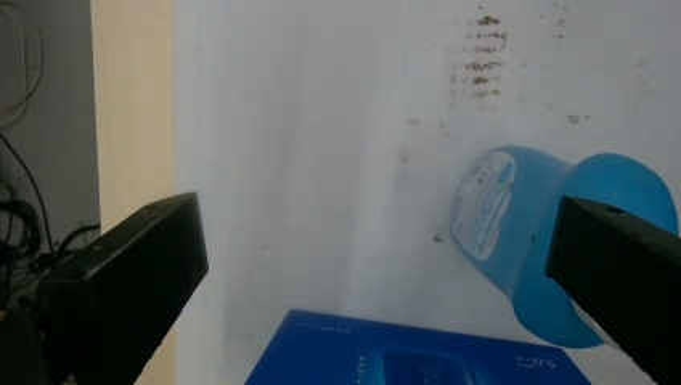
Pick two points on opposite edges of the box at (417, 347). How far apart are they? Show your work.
True size: about 24.5 cm
Edges: (267, 347), (553, 347)
Apparent size = 553 - 267 = 286 px
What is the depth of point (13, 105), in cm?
109.5
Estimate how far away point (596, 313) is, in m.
0.077
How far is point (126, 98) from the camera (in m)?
0.339
